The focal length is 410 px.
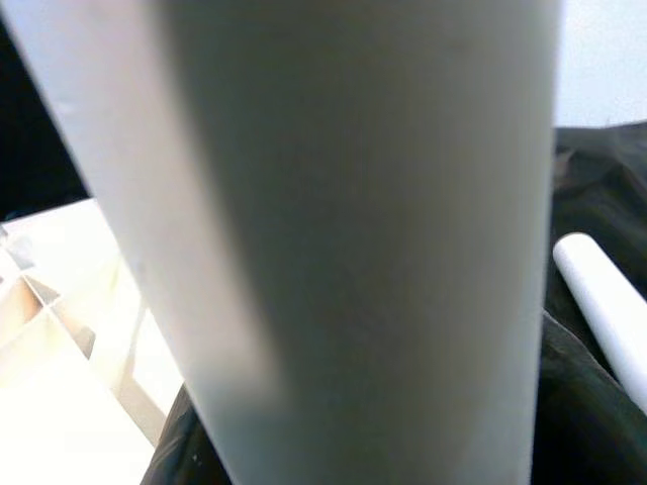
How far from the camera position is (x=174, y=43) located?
4.4 cm

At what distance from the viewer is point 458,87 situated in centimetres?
4.8

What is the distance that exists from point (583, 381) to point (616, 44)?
1.441 feet

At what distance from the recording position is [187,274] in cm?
5.5

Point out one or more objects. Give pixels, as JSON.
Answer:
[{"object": "loose white leg", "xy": [603, 298]}]

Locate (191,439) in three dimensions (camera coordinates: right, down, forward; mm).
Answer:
(-20, 31, 62)

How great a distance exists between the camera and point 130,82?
1.85 inches

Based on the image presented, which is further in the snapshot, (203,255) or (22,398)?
(22,398)

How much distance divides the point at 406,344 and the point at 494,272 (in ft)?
0.051

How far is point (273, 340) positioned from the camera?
5.4 cm

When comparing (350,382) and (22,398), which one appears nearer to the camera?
(350,382)

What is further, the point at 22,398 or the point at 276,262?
the point at 22,398

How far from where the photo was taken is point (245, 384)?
0.194ft

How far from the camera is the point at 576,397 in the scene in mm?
63

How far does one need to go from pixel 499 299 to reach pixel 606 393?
0.078 ft

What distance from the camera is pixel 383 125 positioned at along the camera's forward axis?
0.153 feet

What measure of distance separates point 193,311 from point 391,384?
1.15 inches

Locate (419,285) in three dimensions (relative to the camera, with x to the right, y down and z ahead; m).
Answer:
(0.012, 0.006, 0.052)
